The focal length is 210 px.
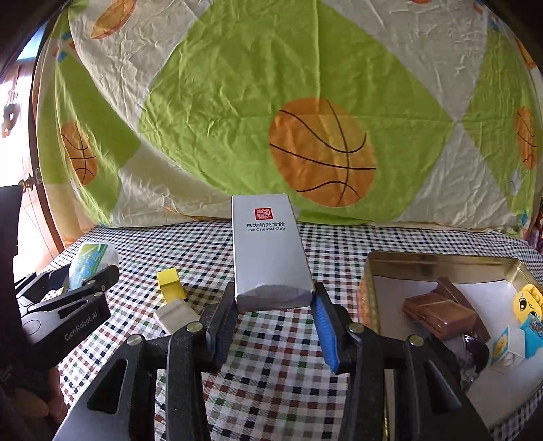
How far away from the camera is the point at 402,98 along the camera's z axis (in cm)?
21.0

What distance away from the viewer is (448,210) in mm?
282

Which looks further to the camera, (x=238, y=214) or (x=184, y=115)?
(x=184, y=115)

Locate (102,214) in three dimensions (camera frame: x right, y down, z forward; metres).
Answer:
(-0.380, -0.043, 0.346)

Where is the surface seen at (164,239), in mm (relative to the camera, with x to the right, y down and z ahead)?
(-197, 10, 339)

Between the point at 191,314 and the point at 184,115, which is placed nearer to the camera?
the point at 191,314

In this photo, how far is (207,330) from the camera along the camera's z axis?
73 millimetres

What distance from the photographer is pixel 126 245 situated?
32.8cm

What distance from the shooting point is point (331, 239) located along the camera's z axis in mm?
316

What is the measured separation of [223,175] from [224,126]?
0.08 m

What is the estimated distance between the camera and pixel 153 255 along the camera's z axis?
0.971ft

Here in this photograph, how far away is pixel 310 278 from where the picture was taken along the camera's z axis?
0.10 meters

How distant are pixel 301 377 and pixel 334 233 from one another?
0.792 feet

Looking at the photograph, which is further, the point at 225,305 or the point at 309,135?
the point at 309,135

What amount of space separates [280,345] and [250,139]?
25.4 centimetres

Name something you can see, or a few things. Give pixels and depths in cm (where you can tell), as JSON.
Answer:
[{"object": "small white cube", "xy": [507, 349]}, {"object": "red seal", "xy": [263, 213], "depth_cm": 13.2}, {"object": "yellow cube", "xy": [170, 282], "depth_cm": 20.0}, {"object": "green basketball-print sheet", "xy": [238, 102], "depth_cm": 24.2}, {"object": "small white block", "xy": [175, 315], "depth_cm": 17.0}, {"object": "gold tin tray", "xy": [441, 263], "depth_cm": 18.4}]

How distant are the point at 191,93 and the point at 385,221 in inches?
14.49

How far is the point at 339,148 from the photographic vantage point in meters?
0.26
